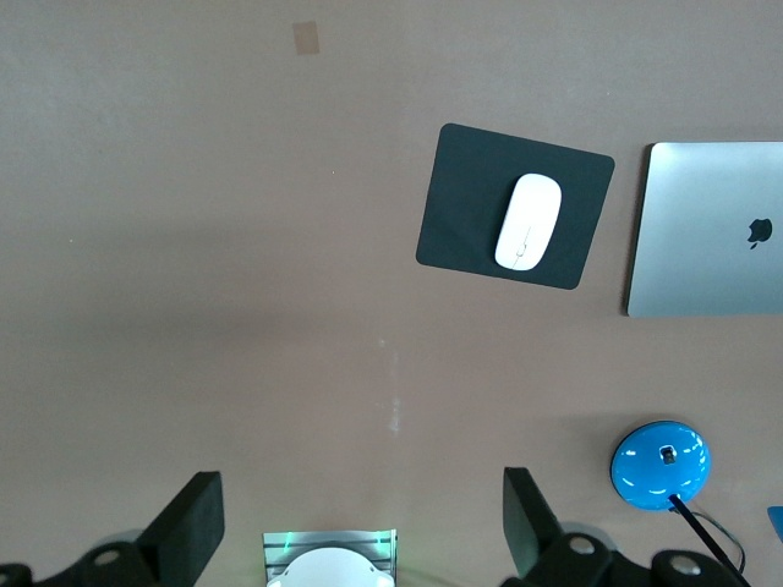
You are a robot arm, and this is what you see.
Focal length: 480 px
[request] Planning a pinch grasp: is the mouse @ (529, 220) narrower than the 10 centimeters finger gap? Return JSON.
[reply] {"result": true}
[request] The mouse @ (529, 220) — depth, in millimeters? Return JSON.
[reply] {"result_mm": 540}
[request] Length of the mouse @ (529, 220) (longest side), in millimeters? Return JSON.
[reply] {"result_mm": 111}
